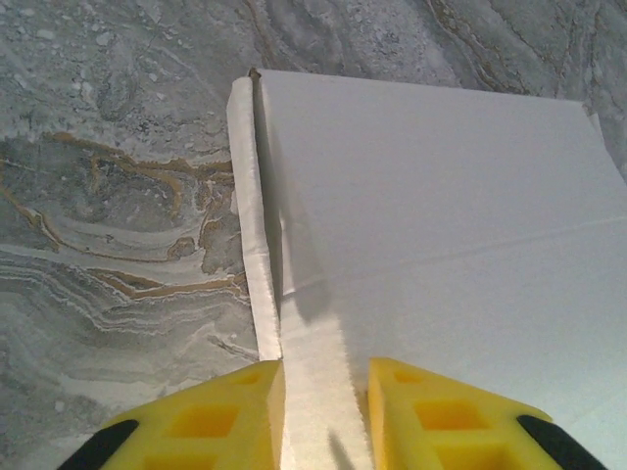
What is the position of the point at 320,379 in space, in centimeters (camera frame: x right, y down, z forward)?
(0.1, 4.1, 10.9)

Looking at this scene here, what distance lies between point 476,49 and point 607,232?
0.12 metres

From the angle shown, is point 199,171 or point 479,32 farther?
point 479,32

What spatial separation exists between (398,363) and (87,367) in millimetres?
92

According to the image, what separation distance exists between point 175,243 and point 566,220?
0.560ft

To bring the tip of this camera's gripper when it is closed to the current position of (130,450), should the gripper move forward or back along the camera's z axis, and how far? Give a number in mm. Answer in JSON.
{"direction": "back", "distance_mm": 37}

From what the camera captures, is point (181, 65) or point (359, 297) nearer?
point (359, 297)

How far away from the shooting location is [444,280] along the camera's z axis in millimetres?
132

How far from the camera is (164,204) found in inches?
5.09

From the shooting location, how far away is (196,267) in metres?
0.13

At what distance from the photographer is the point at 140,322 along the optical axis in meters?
0.12

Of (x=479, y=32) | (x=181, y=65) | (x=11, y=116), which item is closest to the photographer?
(x=11, y=116)

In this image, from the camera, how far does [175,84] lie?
0.446ft

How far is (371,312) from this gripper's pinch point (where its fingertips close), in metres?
0.03

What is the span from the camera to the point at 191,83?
0.14 meters

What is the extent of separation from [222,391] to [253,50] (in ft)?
0.43

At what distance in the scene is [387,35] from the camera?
0.19 metres

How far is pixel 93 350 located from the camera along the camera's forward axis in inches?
4.52

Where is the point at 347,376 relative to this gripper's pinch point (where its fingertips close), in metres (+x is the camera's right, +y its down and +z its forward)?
(0.007, 0.004, 0.013)

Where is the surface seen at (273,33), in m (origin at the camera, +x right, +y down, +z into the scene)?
(-0.018, -0.083, 0.157)

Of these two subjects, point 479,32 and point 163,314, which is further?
point 479,32

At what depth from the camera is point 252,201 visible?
12.9cm

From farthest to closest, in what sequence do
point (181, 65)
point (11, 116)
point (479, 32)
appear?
1. point (479, 32)
2. point (181, 65)
3. point (11, 116)

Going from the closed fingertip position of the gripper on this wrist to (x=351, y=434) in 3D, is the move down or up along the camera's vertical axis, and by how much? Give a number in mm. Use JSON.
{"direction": "down", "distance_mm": 17}

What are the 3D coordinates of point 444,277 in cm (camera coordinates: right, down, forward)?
(4.4, 1.5, 13.3)

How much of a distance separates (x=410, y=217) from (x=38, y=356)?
12.2 centimetres

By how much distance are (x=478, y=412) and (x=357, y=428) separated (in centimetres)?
4.4
